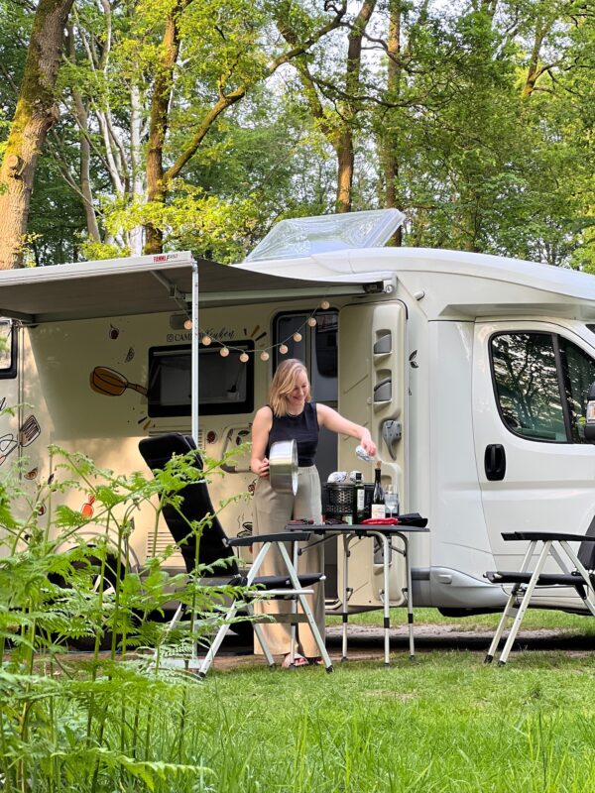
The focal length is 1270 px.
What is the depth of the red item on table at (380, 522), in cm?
792.6
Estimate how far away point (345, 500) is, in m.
8.188
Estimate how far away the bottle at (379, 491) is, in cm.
818.0
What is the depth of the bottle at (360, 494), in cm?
811.7
